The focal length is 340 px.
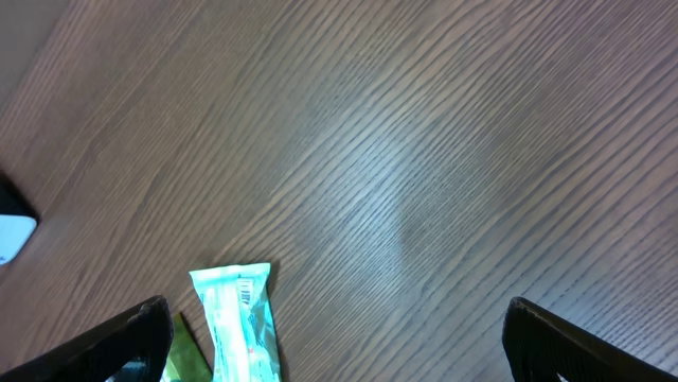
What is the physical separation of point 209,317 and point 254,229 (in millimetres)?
95

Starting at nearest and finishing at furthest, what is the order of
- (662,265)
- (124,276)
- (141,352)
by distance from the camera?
(141,352) < (662,265) < (124,276)

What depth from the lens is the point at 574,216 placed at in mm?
276

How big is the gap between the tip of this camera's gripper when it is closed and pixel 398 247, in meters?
0.228

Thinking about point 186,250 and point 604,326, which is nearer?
point 604,326

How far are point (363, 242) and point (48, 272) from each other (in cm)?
41.7

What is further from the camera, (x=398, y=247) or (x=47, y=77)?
(x=47, y=77)

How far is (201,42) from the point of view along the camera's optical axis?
0.379 meters

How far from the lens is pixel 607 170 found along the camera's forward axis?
270mm

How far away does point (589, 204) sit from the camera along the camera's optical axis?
273 mm

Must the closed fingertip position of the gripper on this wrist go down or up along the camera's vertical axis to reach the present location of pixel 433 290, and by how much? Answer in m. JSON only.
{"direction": "down", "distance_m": 0.055}

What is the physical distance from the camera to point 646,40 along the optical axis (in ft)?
0.868

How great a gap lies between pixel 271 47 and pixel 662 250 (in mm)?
383

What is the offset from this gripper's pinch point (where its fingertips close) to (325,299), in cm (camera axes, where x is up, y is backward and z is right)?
(-7.2, -23.8, -1.0)

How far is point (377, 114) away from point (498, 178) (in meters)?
0.121

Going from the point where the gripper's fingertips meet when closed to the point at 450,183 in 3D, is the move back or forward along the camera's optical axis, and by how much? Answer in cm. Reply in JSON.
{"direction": "forward", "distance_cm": 20.8}

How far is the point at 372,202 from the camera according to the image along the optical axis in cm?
32.2

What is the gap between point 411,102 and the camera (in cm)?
31.4

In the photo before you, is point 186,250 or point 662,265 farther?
point 186,250

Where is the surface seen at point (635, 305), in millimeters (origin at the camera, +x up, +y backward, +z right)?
(-90, -264, 232)

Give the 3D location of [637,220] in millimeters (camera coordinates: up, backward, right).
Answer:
(-24, -265, 234)

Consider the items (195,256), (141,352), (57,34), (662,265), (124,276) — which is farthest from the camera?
(57,34)

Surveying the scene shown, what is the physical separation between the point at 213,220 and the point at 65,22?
0.335m

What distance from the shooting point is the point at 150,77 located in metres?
0.398

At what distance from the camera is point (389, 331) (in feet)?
1.036

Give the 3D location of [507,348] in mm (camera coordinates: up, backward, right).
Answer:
(-43, -93, 47)

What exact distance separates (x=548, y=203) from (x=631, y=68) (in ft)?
0.398
